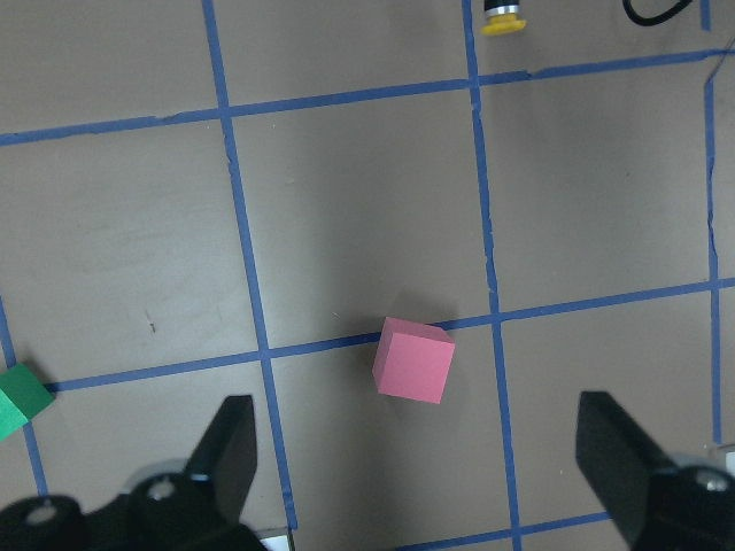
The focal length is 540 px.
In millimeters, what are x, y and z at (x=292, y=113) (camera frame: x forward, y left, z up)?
(501, 78, 150)

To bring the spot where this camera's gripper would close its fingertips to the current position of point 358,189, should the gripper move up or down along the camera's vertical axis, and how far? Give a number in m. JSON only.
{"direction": "up", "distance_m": 0.119}

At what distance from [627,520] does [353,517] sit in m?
0.50

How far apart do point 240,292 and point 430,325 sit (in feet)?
0.62

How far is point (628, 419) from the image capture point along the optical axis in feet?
0.41

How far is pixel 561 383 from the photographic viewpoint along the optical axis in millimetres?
568

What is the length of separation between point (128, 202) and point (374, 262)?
237 millimetres

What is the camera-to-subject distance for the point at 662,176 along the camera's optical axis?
54.8 cm

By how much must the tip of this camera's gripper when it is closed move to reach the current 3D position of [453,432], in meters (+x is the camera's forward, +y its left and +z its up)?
(0.404, -0.070, -0.128)

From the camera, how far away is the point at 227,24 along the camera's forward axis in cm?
48.5

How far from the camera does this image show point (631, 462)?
0.371 ft

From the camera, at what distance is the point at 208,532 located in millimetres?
81

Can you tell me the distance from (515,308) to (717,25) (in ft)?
1.13

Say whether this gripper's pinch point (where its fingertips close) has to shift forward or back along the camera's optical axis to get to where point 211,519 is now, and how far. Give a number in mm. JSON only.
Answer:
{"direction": "back", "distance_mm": 71}

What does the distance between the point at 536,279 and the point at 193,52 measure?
15.50 inches

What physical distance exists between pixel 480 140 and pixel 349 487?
378 millimetres

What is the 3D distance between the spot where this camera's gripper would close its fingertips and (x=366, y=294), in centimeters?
37.5

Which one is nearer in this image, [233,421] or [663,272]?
[233,421]

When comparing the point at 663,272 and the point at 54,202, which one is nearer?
the point at 54,202

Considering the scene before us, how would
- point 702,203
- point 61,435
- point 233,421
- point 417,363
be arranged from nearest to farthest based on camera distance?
point 233,421 < point 417,363 < point 61,435 < point 702,203

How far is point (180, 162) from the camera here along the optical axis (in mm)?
498

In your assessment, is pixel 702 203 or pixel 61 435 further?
pixel 702 203

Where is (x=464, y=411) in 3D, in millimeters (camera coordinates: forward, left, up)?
(561, -93, -144)

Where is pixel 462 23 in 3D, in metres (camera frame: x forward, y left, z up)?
(0.505, -0.081, 0.235)

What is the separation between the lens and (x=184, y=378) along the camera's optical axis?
527 millimetres

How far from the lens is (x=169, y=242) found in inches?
19.96

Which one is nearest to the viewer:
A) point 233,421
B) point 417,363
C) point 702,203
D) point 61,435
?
point 233,421
